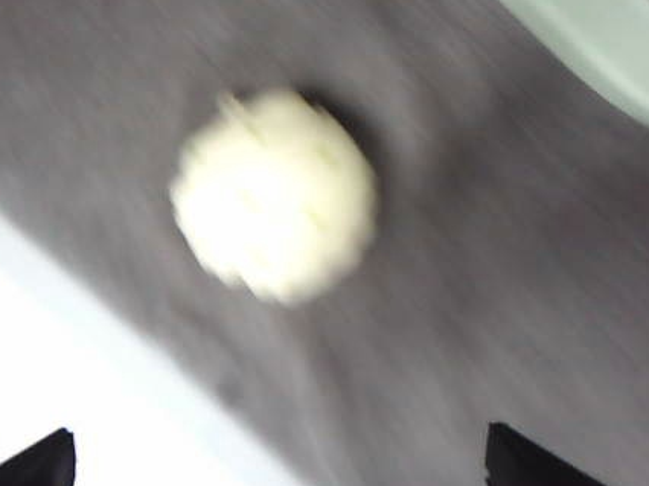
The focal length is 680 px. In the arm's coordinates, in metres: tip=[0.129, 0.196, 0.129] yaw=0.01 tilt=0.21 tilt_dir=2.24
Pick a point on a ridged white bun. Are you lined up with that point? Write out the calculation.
Ridged white bun: pixel (273, 191)
Going straight down, the gripper lands at: (324, 310)
Gap right in the image ≈ -0.014 m
Gap up in the image ≈ 0.041 m
Image right, in the arm's axes = (cos(yaw), sin(yaw)) = (cos(0.01), sin(0.01)) = (1.000, 0.010)
Image up, in the arm's axes = (-sin(yaw), cos(yaw)) = (-0.010, 1.000)
Move = gap right × image right + gap up × image up = -0.014 × (1.000, 0.010) + 0.041 × (-0.010, 1.000) = (-0.014, 0.041) m
Target = tip + move = (0.129, 0.196) + (-0.014, 0.041) = (0.115, 0.237) m
Distance to move = √((-0.014)² + 0.041²) = 0.043 m
Lined up (within 0.02 m)? 0.043 ≥ 0.02, so no
